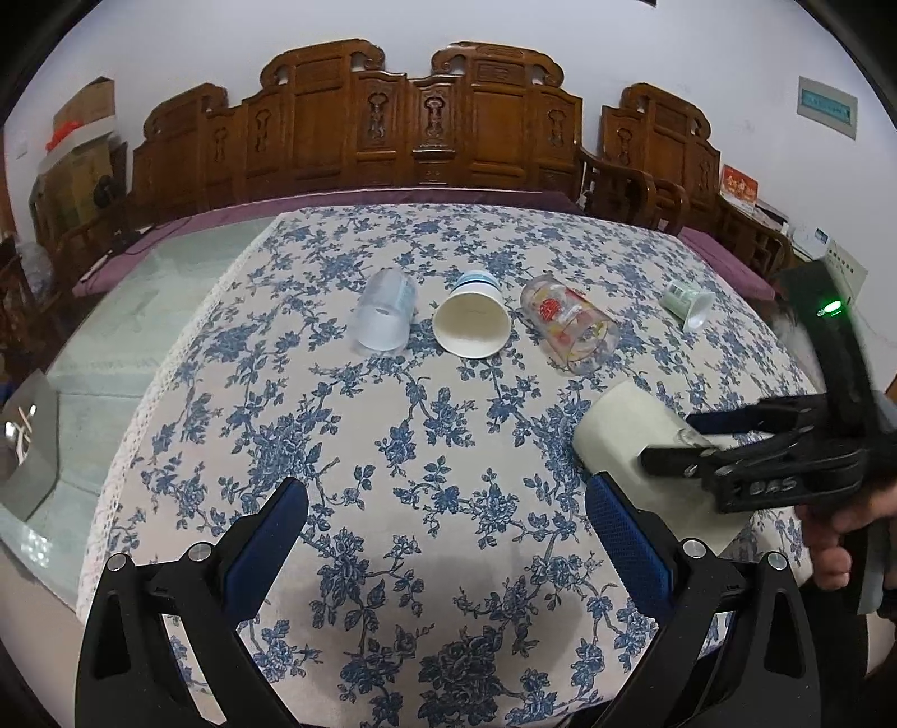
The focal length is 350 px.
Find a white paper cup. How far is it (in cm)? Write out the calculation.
Position in the image: (471, 325)
Edges: (448, 297), (507, 339)
Size in the image = √((507 - 448)² + (339 - 297)²) = 72 px
True size ≈ 6.7 cm
Depth = focal length × true size / size in the image = 350 × 6.7 / 72 = 32.6 cm
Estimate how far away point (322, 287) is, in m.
0.415
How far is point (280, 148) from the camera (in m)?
1.038
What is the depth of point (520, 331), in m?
0.369
